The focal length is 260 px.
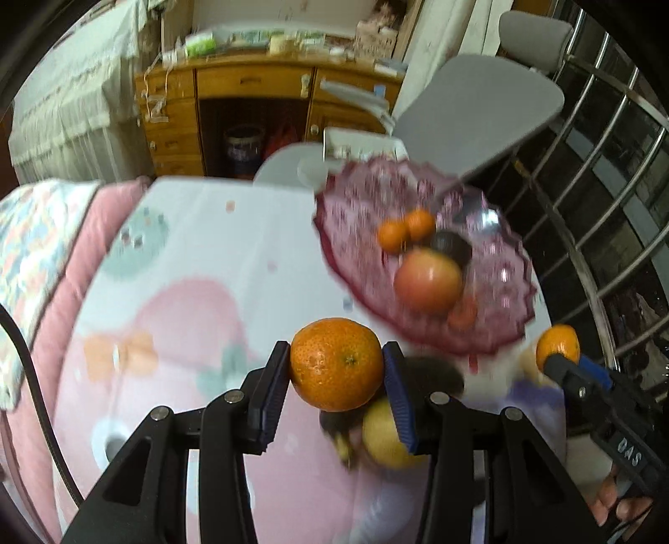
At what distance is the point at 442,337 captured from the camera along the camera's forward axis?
0.655 ft

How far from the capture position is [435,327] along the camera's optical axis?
231mm

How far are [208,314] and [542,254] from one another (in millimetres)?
658

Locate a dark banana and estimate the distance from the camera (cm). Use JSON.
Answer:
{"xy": [435, 373], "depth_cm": 18.6}

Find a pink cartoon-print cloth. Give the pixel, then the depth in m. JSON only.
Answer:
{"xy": [176, 318], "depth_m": 0.225}

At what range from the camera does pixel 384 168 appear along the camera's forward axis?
316 mm

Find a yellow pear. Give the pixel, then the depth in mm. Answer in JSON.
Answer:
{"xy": [383, 440], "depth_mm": 160}

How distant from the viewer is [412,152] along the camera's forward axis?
616mm

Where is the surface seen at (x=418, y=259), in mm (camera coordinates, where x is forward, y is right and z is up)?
(232, 80, 23)

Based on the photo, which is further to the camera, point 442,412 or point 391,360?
point 391,360

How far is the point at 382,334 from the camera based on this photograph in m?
0.26

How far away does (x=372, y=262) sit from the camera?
292 millimetres

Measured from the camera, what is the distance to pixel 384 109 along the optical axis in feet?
2.28

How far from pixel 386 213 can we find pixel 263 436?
0.31 meters

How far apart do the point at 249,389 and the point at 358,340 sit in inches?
1.98

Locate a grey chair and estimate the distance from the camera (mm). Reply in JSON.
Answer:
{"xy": [473, 109], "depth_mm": 400}

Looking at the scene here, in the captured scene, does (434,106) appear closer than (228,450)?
No

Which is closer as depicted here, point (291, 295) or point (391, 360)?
point (391, 360)

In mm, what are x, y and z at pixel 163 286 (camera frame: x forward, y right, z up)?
(239, -186, -2)

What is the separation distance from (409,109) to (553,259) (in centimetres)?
58.7

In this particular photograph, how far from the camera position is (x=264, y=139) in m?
1.23

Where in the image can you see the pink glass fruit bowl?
(364, 251)
